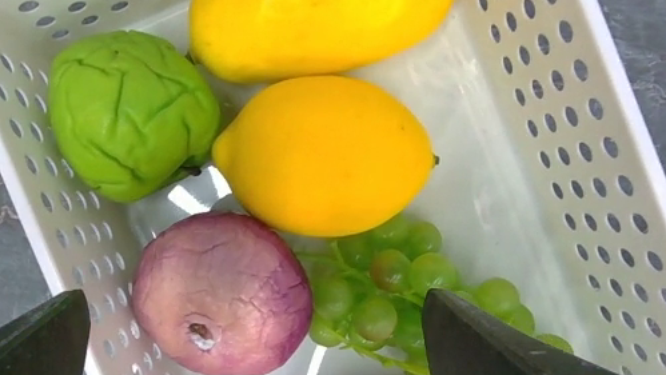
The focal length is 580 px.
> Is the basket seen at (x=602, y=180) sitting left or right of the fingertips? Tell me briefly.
Right for the basket seen at (x=602, y=180).
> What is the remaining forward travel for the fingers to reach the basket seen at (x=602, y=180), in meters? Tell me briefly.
Close to 0.071 m.
